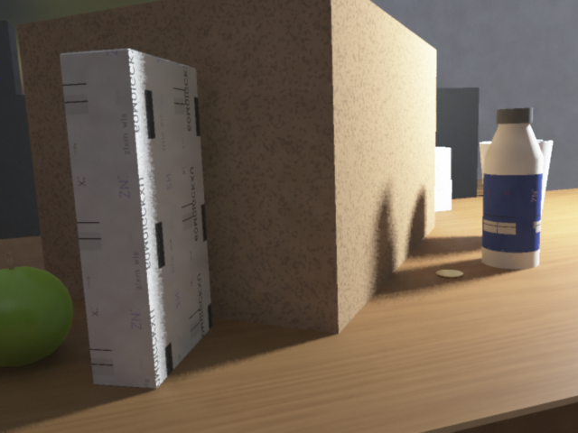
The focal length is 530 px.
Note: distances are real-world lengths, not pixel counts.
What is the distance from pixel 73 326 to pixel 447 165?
1.952ft

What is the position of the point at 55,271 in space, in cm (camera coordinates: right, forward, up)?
(-19.5, 43.7, -4.6)

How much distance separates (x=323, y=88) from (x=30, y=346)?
223 millimetres

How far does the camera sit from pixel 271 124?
335mm

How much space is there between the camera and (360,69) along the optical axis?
364 millimetres

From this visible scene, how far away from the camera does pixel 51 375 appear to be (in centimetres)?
29.4

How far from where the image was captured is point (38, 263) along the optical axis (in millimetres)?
559

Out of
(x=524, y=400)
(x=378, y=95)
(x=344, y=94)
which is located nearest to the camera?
(x=524, y=400)

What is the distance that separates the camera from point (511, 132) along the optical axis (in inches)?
18.28

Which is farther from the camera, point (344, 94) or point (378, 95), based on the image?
point (378, 95)

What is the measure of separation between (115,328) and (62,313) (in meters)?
0.053

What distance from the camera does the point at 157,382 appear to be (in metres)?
0.274

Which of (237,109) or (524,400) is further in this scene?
(237,109)

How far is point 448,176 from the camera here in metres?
0.796

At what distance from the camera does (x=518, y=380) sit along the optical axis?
10.65 inches

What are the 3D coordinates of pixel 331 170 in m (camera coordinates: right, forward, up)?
(0.026, 0.323, 0.028)

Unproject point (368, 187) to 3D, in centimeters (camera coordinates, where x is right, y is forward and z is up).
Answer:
(5.8, 39.0, 2.2)

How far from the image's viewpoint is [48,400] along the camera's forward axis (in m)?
0.266

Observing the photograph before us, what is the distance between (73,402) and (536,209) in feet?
1.304

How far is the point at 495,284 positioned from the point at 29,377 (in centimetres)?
34.4

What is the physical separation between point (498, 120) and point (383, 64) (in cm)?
13.0

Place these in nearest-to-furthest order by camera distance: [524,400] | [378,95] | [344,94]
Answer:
[524,400] → [344,94] → [378,95]
